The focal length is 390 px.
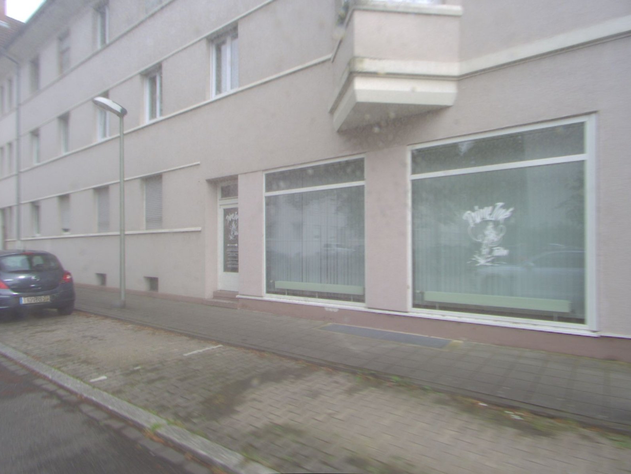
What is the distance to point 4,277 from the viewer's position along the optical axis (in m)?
7.63

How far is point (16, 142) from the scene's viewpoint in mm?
18569

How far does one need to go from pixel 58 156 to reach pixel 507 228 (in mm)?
16423

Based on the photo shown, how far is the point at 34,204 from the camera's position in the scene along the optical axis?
17.3 meters

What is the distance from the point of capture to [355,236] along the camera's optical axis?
290 inches

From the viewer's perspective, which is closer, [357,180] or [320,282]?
[357,180]

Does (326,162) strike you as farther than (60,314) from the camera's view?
No

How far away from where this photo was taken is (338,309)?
281 inches

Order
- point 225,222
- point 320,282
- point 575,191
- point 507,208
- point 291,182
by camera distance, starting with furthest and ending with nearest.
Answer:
1. point 225,222
2. point 291,182
3. point 320,282
4. point 507,208
5. point 575,191

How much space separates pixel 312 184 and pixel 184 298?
183 inches

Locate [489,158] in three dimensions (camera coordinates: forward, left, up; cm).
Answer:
(595, -266, 115)

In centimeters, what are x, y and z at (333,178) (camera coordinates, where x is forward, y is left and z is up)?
(764, -36, 110)

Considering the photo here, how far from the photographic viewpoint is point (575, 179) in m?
5.24

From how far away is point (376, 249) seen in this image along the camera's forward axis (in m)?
6.68

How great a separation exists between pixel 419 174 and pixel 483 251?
65.9 inches

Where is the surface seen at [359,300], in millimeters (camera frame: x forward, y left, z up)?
(7071, -813, -1113)

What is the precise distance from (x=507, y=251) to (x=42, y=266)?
365 inches

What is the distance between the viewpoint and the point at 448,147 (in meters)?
6.40

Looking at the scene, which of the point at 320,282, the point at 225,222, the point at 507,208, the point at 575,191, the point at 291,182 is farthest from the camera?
the point at 225,222

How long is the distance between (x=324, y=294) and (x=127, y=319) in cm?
405

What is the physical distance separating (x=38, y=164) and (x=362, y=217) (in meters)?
16.8

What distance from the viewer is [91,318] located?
816cm
